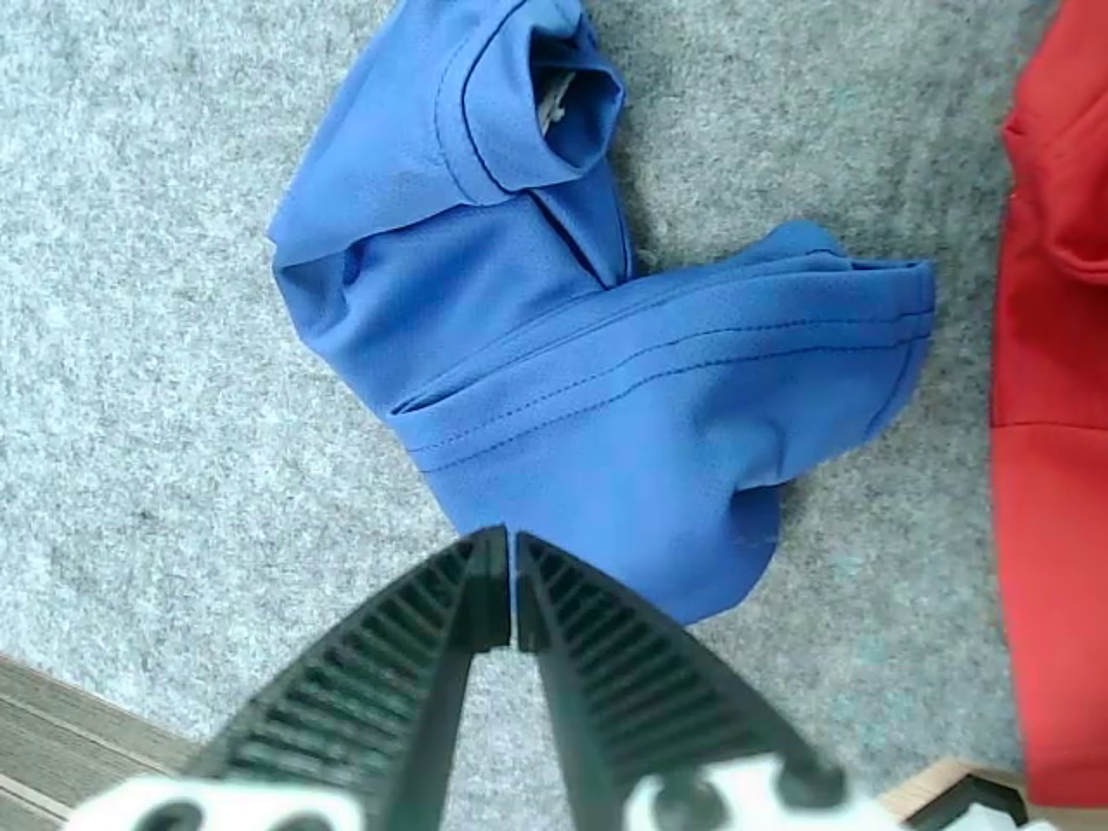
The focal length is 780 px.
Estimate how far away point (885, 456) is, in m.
0.215
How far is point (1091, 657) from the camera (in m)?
0.199
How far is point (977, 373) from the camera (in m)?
0.207
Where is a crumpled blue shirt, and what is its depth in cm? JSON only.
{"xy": [657, 433], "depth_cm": 17.9}
